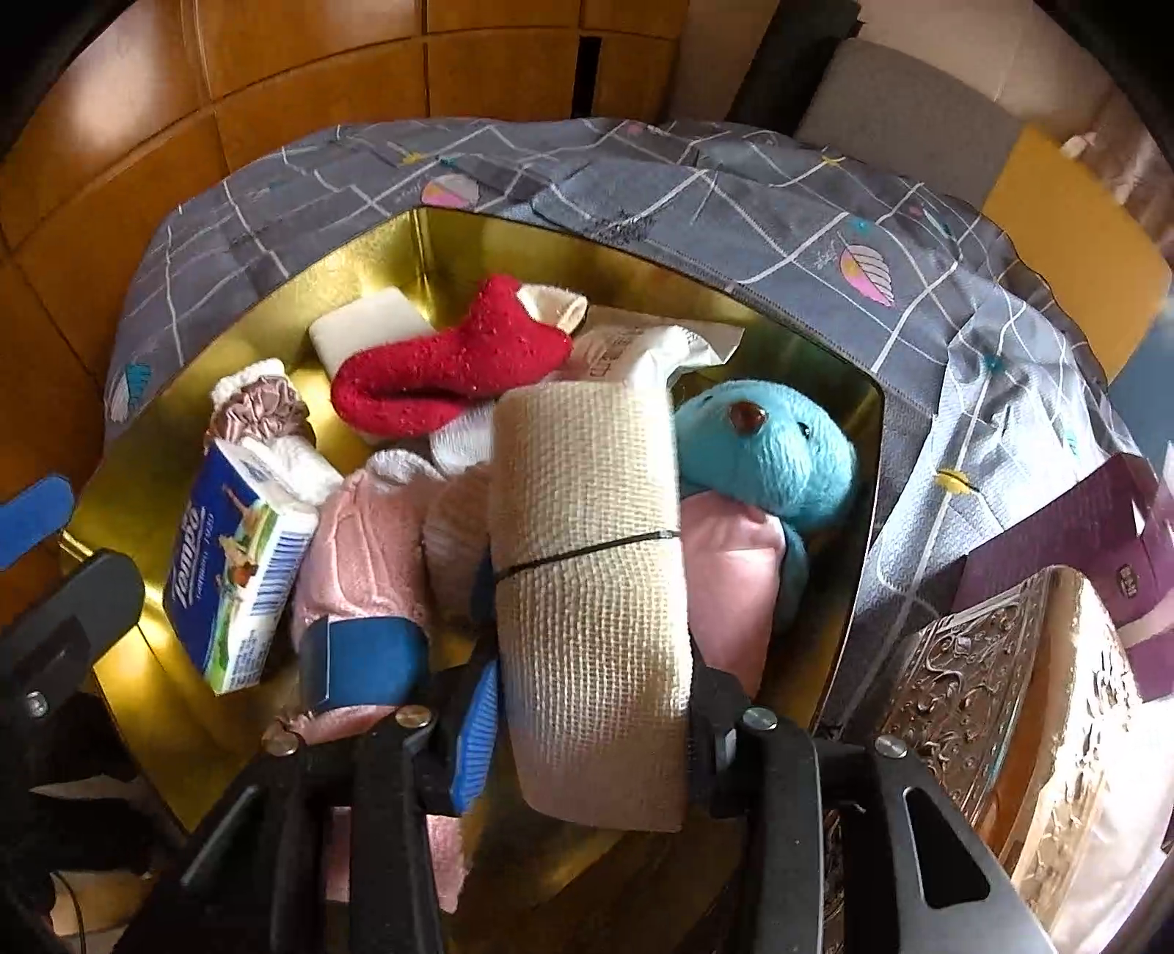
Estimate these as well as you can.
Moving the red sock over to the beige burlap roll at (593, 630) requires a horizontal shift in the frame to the right.
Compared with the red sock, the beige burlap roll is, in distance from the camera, closer.
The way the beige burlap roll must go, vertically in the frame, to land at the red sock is up.
